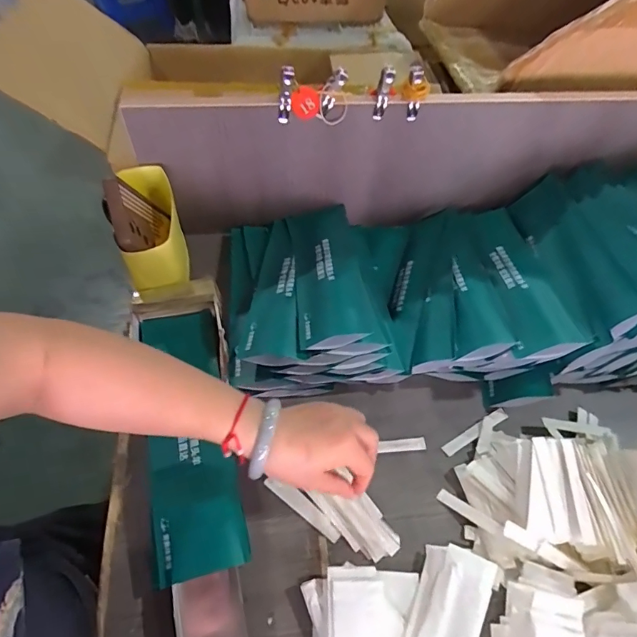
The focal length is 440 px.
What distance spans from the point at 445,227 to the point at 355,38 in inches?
24.56

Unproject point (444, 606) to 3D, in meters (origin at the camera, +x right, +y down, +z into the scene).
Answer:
(0.110, 0.251, 0.387)

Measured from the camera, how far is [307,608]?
392 mm

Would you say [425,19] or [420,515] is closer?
[420,515]

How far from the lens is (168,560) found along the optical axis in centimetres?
38.8

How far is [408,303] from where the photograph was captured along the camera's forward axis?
0.567 metres

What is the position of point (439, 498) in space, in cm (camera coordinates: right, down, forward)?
(12.6, 18.8, 46.4)

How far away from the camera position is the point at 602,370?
1.695 ft

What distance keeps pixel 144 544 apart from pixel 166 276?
0.282 m

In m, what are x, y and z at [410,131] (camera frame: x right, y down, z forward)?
(0.118, -0.241, 0.570)

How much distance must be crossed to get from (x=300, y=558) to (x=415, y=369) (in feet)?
0.747

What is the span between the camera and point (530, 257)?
0.566 metres

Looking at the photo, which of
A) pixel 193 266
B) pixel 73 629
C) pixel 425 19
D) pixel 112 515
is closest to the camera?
pixel 73 629

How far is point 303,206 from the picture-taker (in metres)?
0.679

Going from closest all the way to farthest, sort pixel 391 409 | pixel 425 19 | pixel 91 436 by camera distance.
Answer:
1. pixel 391 409
2. pixel 425 19
3. pixel 91 436

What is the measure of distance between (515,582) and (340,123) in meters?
0.528

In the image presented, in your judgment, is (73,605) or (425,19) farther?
(425,19)

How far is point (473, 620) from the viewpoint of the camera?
370 mm

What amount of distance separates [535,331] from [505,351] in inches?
1.49

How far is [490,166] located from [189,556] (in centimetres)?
59.6

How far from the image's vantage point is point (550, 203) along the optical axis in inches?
23.58

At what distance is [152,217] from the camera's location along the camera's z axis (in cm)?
55.7

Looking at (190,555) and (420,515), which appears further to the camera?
(420,515)
